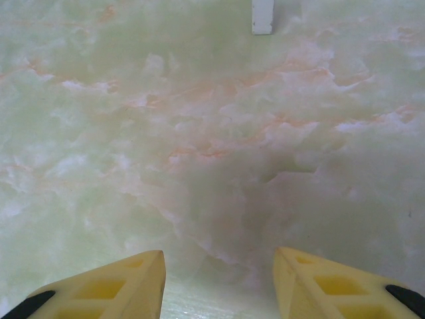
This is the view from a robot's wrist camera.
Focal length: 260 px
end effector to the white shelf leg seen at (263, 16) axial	9.5cm
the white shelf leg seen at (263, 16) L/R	right
